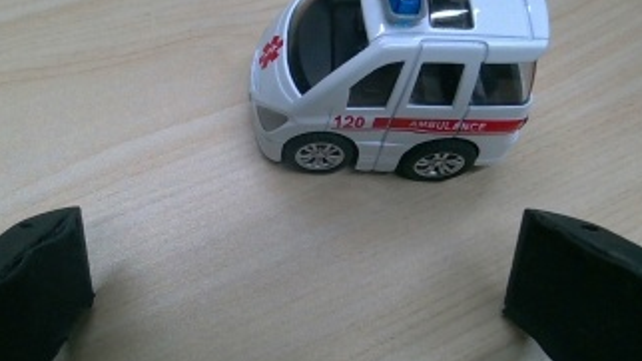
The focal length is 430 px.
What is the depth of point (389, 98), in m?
0.087
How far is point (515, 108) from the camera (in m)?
0.088
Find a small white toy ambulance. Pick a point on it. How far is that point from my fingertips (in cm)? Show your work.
Where the fingertips would meet: pixel (295, 232), depth ≈ 11.4 cm
Small white toy ambulance: pixel (401, 74), depth ≈ 8.3 cm
Ahead = object depth − fingertip depth = 8.3 − 11.4 = -3.1 cm
Right of the fingertips ≈ 1.8 cm
Down from the fingertips ≈ -3.2 cm
Straight-line distance = √(ahead² + right² + down²) = √((-3.1)² + 1.8² + (-3.2)²) = 4.8 cm
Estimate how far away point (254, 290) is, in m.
0.098
